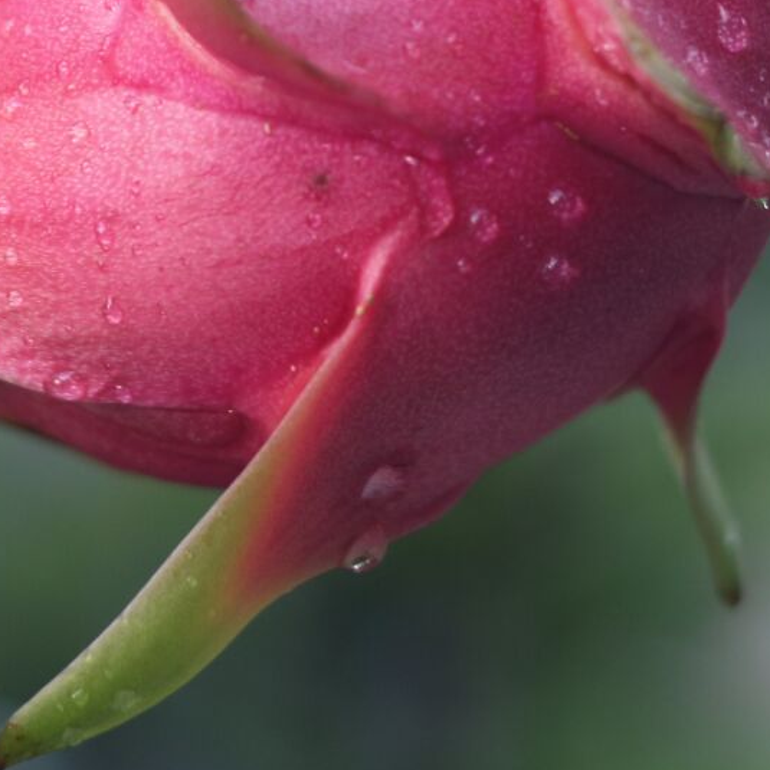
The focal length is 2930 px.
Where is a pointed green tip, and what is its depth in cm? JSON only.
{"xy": [707, 508], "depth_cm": 27.7}
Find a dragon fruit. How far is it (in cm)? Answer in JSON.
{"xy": [262, 87], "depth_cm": 23.4}
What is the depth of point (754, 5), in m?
0.243
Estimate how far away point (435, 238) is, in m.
0.235
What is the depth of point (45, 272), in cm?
23.8
